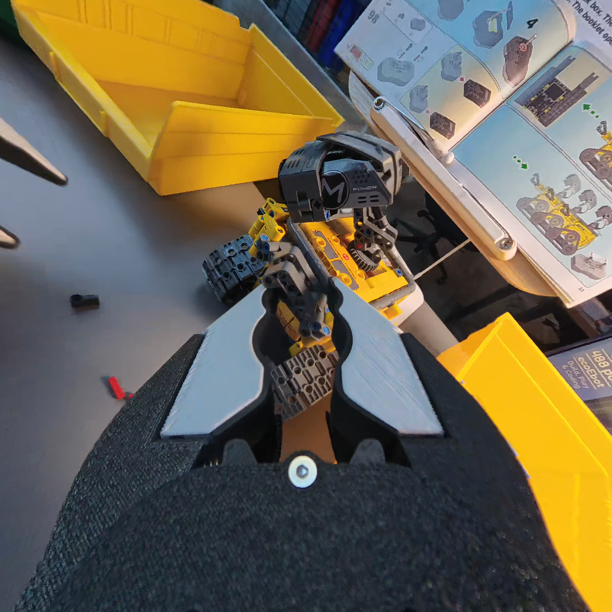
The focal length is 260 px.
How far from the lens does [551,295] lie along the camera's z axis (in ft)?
0.805

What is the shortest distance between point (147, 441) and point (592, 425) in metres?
0.435

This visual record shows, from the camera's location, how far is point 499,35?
22.2cm

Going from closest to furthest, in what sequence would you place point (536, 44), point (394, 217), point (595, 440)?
point (536, 44) < point (595, 440) < point (394, 217)

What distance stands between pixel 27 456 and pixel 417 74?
42.1 centimetres

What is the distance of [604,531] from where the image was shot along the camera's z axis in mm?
241

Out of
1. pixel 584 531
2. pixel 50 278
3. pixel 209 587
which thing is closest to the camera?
pixel 209 587

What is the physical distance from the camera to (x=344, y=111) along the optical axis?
3.295 meters

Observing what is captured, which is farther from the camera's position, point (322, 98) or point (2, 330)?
point (322, 98)

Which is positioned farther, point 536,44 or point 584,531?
point 584,531

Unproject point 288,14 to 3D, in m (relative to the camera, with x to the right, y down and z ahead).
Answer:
(-0.266, -4.382, 3.864)

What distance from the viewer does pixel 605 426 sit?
0.978ft

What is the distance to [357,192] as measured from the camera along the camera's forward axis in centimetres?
14.1

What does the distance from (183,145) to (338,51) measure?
21.6 cm

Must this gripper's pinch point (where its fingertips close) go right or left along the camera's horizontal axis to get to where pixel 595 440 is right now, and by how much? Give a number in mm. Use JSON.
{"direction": "right", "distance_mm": 325}

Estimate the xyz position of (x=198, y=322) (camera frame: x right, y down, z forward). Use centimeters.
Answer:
(-9.5, 1.5, 22.6)

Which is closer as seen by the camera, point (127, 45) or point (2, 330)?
point (2, 330)

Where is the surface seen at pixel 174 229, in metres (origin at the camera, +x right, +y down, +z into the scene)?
(-0.135, -0.078, 0.262)

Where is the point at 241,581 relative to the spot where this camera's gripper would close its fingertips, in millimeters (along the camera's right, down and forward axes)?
(-10, 56, -114)

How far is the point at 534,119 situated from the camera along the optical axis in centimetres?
22.7

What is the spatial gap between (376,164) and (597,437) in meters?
0.393

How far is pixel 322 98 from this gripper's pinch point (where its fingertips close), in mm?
380

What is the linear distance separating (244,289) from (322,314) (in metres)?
0.099

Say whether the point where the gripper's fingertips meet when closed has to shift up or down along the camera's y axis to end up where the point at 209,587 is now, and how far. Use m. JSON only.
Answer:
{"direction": "down", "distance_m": 0.056}

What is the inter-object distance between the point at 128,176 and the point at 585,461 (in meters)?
0.599

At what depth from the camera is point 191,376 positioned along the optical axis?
3.03 inches

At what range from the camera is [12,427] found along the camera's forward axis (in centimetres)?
14.4
